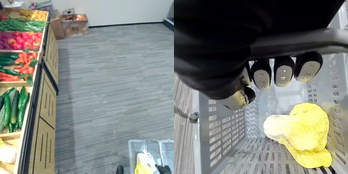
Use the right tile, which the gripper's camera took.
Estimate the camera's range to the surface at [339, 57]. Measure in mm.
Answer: 166 millimetres
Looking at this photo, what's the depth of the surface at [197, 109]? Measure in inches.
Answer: 7 inches
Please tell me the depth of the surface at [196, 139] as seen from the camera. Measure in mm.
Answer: 173 millimetres
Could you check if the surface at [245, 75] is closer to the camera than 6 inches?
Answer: yes
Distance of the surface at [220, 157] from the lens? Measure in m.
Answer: 0.22 metres
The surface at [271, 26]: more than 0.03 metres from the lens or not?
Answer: yes
